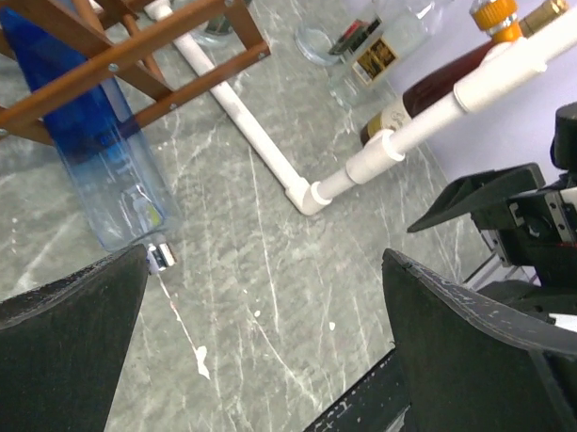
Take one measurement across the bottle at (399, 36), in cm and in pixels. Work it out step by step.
Physical size ≈ 6.3 cm
Endpoints: (384, 21), (413, 50)
Size in pixels = √((413 − 384)² + (50 − 21)²) = 41 px
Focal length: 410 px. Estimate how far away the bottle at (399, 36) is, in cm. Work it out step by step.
Depth = focal length × physical size ÷ size in pixels = 410 × 6.3 ÷ 41 = 63.0 cm
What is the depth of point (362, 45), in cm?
63.0
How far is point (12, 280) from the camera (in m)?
0.356
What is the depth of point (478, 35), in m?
0.732
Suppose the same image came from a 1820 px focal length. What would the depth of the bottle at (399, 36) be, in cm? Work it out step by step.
Depth = focal length × physical size ÷ size in pixels = 1820 × 6.3 ÷ 41 = 279.7 cm
